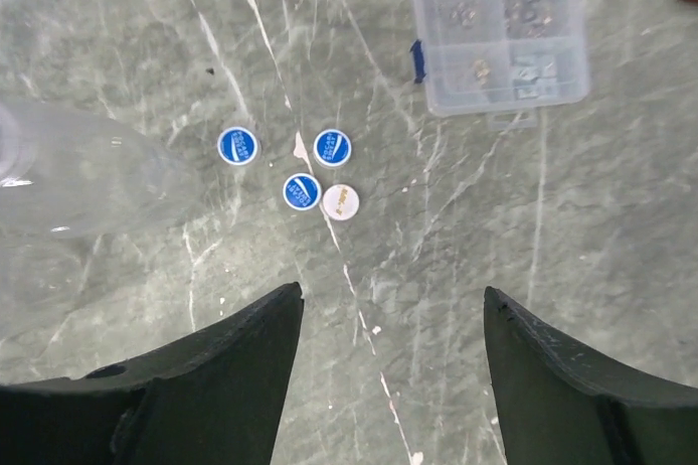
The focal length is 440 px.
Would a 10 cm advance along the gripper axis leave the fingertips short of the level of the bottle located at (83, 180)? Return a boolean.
false
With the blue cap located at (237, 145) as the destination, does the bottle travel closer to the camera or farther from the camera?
farther
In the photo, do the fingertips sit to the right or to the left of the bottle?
right
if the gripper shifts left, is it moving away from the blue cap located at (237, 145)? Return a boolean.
false
